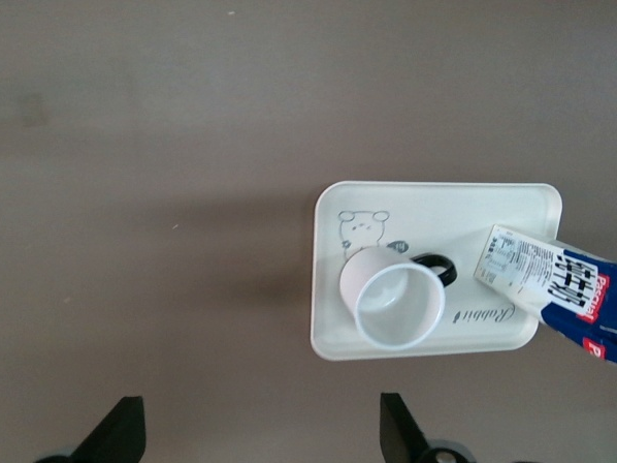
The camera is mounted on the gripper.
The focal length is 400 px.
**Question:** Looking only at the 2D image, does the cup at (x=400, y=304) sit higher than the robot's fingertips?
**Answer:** Yes.

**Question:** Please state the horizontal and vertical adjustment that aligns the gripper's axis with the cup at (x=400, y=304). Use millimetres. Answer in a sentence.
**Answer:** The in-plane displacement from the gripper axis to the cup at (x=400, y=304) amounts to 146 mm to the right and 30 mm down.

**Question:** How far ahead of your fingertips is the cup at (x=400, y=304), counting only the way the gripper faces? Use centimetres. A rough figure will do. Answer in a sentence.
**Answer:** The approach depth from the fingertips to the cup at (x=400, y=304) is about 33 cm.

